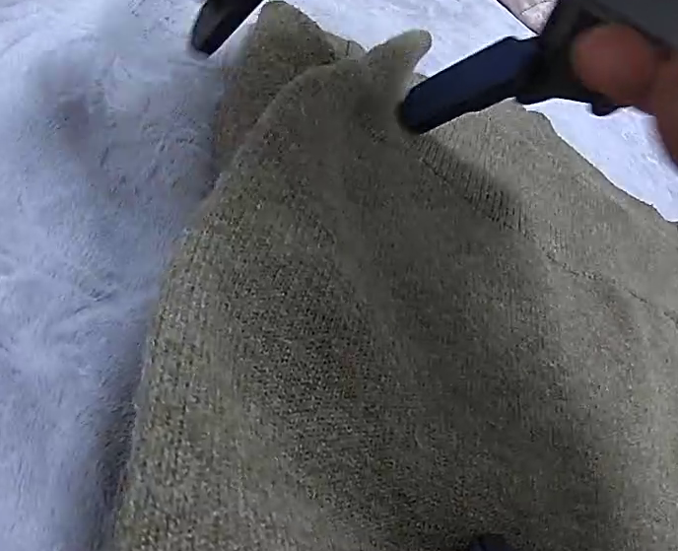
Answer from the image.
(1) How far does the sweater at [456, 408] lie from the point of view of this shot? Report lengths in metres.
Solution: about 0.122 m
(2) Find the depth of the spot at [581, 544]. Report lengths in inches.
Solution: about 4.4 in
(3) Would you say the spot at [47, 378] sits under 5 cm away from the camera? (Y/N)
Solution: N
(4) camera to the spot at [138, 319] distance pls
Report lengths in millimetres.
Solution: about 111 mm
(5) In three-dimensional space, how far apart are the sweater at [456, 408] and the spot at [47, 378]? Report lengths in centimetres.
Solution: about 8.0 cm
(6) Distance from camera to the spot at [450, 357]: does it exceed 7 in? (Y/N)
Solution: N
